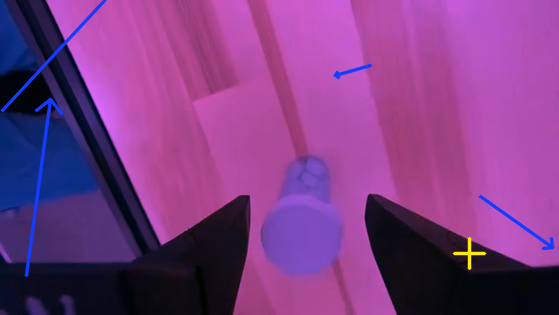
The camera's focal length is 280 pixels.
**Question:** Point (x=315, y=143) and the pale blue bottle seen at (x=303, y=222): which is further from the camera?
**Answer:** Point (x=315, y=143)

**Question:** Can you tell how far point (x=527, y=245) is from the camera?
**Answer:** Around 5.7 inches

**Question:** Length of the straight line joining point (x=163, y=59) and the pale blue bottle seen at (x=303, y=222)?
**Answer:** Around 4.3 inches

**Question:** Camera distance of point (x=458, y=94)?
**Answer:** Around 5.1 inches

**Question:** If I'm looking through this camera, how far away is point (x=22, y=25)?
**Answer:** Around 5.7 inches

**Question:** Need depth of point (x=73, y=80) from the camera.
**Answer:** Around 5.9 inches

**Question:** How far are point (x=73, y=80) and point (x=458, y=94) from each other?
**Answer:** Around 7.6 inches

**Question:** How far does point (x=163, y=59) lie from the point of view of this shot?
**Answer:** Around 5.6 inches

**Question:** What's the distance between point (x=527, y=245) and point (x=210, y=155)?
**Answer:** Around 6.7 inches

